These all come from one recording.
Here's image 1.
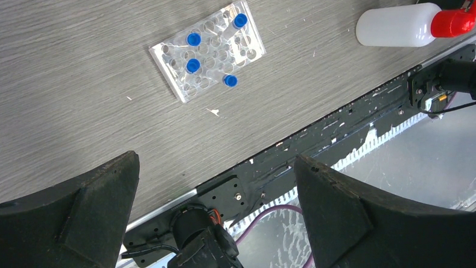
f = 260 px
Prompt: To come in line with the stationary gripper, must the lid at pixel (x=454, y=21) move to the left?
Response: Yes.

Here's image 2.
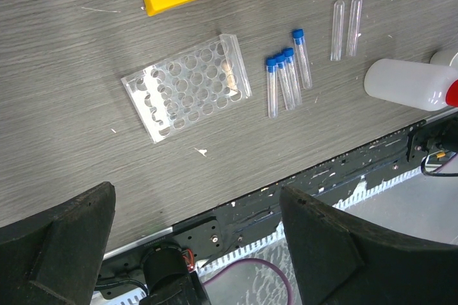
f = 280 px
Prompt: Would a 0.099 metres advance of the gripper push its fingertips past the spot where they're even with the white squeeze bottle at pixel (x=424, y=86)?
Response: No.

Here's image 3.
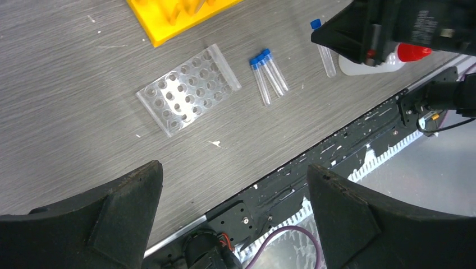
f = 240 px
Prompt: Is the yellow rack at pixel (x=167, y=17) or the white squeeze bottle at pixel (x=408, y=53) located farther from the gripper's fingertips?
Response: The white squeeze bottle.

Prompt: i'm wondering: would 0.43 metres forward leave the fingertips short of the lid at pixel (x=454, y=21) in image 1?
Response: No.

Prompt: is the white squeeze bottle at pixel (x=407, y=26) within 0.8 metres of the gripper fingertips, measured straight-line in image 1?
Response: Yes.

